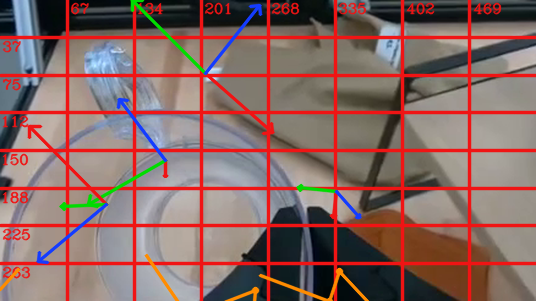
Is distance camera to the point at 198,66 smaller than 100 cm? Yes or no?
Yes.
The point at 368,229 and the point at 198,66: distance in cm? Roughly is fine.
The actual distance between the point at 368,229 and the point at 198,66 is close to 30 cm.
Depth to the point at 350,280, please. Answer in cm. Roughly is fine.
Relative to the camera, the point at 350,280 sits at a depth of 7 cm.
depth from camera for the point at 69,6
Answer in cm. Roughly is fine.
The camera is separated from the point at 69,6 by 56 cm.
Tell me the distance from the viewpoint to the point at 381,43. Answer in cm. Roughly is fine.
From the lens, the point at 381,43 is about 50 cm away.
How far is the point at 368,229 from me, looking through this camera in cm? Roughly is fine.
Seen from the camera, the point at 368,229 lies at a depth of 38 cm.
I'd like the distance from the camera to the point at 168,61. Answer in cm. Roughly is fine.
As far as I can tell, the point at 168,61 is 53 cm from the camera.
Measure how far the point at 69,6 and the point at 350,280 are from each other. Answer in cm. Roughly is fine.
The 3D distance between the point at 69,6 and the point at 350,280 comes to 62 cm.
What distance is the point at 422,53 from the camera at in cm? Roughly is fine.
The camera's distance to the point at 422,53 comes out to 49 cm.
